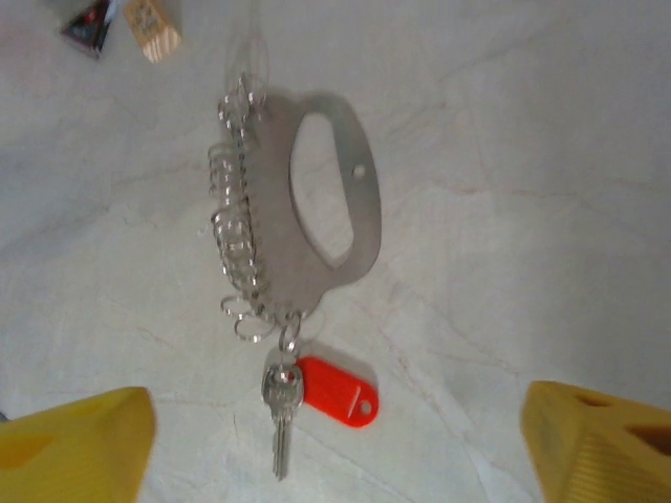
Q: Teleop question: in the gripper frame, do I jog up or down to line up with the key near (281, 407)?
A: down
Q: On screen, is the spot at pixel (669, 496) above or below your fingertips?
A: below
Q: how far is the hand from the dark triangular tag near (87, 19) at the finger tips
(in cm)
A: 41.9 cm
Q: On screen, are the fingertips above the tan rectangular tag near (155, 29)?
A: no
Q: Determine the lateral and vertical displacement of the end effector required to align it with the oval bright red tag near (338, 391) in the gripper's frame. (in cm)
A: 0.2 cm to the right, 7.5 cm down
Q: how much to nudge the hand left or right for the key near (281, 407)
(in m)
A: 0.027 m to the left
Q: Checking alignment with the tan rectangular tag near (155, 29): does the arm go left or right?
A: left
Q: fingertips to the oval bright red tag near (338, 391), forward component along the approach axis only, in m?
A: 0.081 m
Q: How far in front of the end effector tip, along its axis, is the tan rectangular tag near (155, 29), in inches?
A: 11.2 in
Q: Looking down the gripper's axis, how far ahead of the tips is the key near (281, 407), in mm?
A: 83 mm
